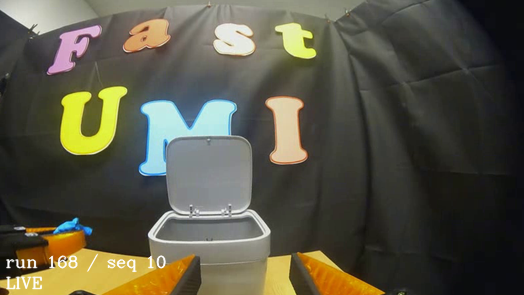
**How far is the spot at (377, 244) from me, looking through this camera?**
719 mm

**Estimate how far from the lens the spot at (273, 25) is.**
869 mm

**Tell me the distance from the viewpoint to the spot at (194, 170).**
446 mm

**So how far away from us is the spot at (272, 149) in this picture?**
784 mm

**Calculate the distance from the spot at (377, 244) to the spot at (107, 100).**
1279 mm

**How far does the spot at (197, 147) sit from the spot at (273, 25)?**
824 mm

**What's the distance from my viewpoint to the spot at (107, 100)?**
613 mm

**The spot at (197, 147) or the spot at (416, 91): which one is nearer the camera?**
The spot at (197, 147)

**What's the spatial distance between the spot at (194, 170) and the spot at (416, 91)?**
842 mm

